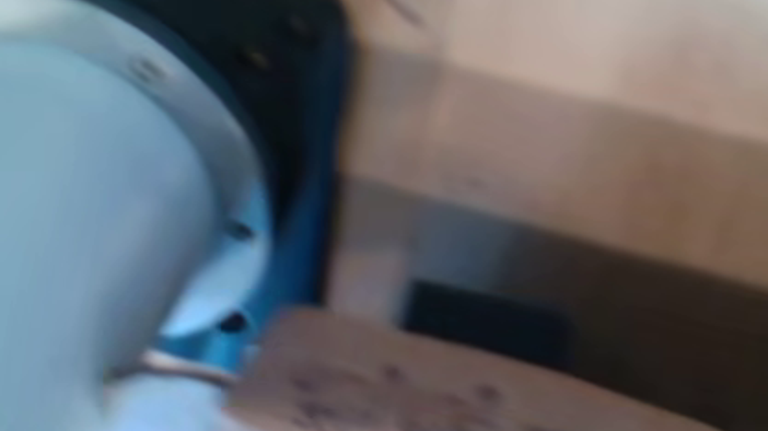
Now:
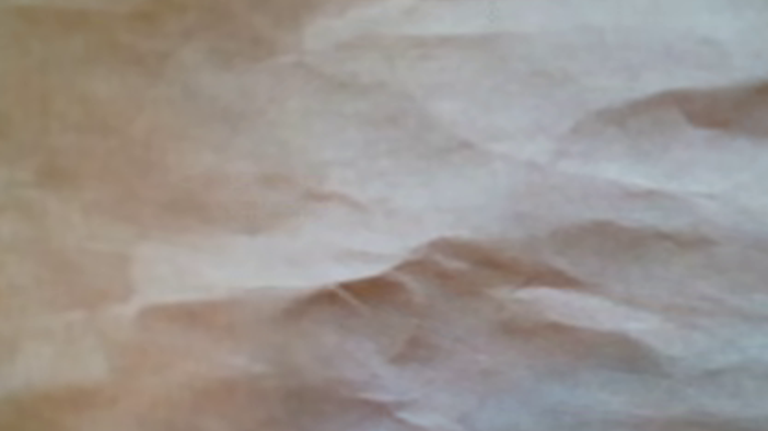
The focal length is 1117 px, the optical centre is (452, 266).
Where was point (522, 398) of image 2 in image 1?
out of view
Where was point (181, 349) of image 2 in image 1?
out of view
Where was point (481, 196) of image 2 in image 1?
out of view
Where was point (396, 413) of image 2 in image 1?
out of view
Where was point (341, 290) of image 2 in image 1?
out of view
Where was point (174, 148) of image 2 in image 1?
out of view
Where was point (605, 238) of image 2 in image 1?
out of view
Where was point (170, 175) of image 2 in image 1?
out of view
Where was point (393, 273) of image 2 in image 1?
out of view
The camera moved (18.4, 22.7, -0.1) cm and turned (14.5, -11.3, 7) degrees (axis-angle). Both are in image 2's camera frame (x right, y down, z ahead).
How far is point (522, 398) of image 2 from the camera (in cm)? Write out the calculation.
Match in image 1: out of view, so can't triangulate
Depth by eye: about 28.6 cm
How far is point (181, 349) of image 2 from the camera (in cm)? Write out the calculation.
Match in image 1: out of view, so can't triangulate
Depth by eye: about 31.0 cm
